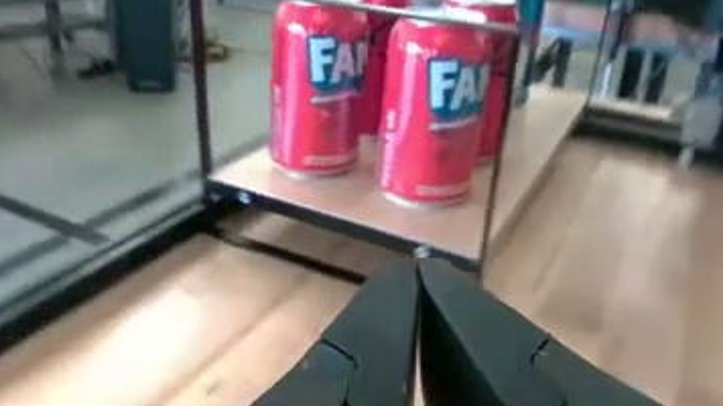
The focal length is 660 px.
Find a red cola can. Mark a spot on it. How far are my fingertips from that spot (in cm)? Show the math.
Where the fingertips would meet: at (419, 289), depth ≈ 11.0 cm
Red cola can: at (319, 29), depth ≈ 42.4 cm
Ahead = object depth - fingertip depth = 42.4 - 11.0 = 31.4 cm
Right of the fingertips ≈ -3.5 cm
Down from the fingertips ≈ -11.2 cm
Total distance = √(ahead² + right² + down²) = √(31.4² + (-3.5)² + (-11.2)²) = 33.5 cm
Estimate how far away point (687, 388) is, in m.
0.356
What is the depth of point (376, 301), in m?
0.086
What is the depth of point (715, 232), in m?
0.538
